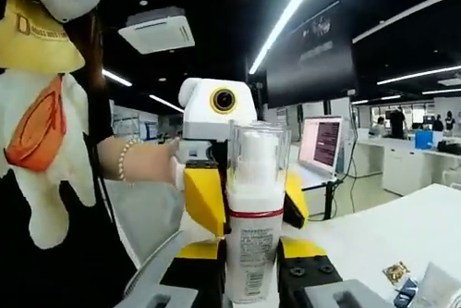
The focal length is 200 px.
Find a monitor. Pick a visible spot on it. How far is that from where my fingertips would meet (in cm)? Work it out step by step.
Where the fingertips would meet: pixel (267, 233), depth: about 12.8 cm
Monitor: pixel (321, 138), depth: about 80.9 cm
Ahead = object depth - fingertip depth = 80.9 - 12.8 = 68.1 cm
Right of the fingertips: about 29.1 cm
Down from the fingertips: about -12.1 cm
Straight-line distance = sqrt(ahead^2 + right^2 + down^2) = sqrt(68.1^2 + 29.1^2 + (-12.1)^2) = 75.0 cm
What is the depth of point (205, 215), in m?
0.10
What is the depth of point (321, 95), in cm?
66.0
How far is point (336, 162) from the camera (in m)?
0.68
